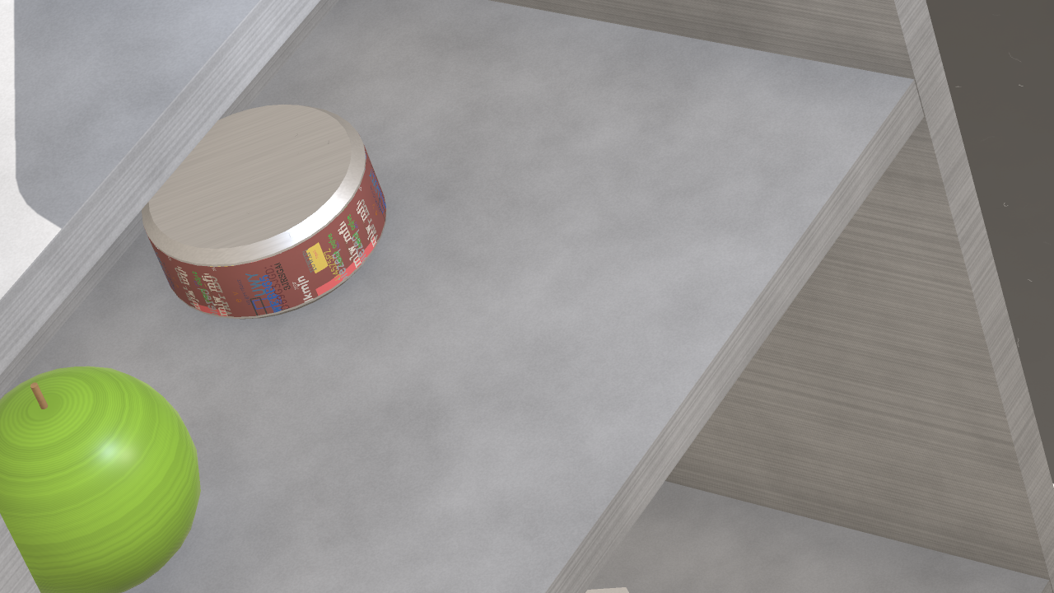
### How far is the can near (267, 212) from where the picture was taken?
Around 1.45 m.

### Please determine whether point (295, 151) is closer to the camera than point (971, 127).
yes

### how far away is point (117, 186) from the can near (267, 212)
I'd say 0.35 m.

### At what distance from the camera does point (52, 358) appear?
Point (52, 358) sits about 1.48 m away.

